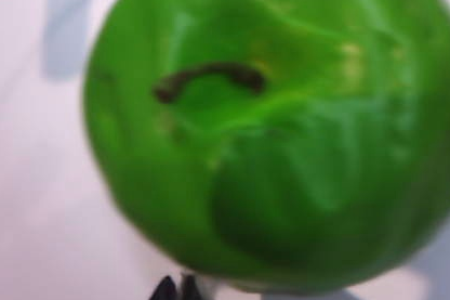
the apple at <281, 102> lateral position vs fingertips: Right by 1.7 cm.
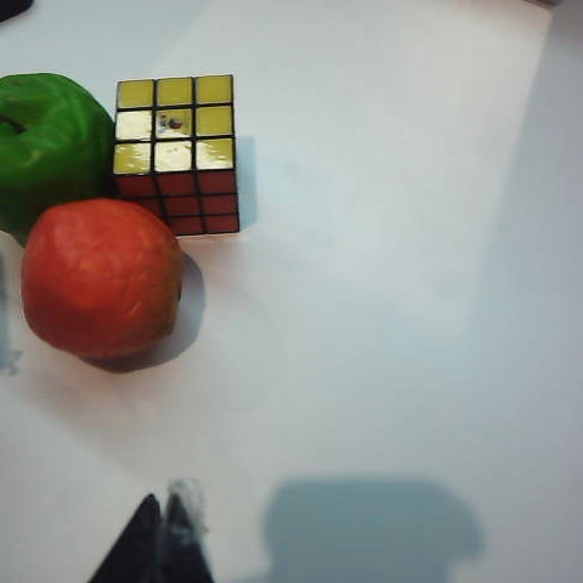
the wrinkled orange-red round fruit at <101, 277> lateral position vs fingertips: Left by 3.9 cm.
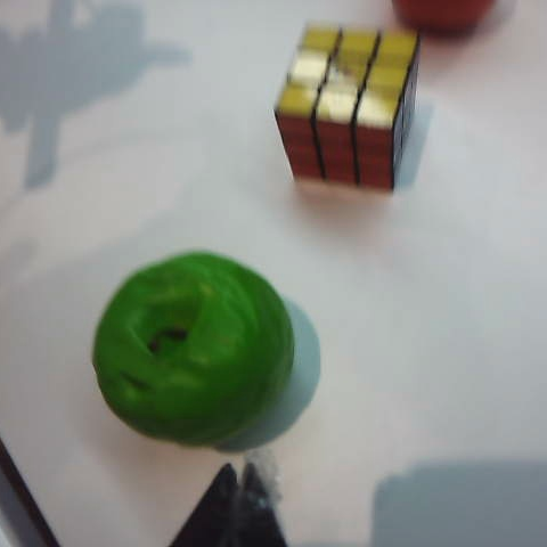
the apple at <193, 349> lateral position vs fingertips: Left by 2.8 cm.
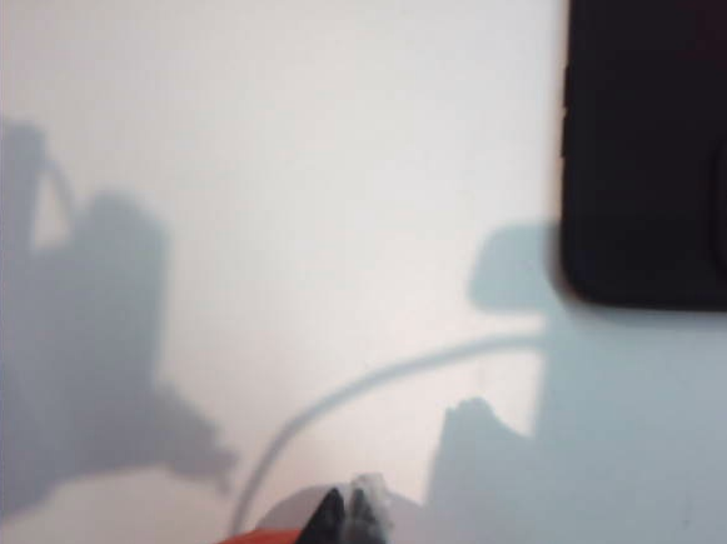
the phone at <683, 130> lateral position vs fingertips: Right by 7.4 cm.
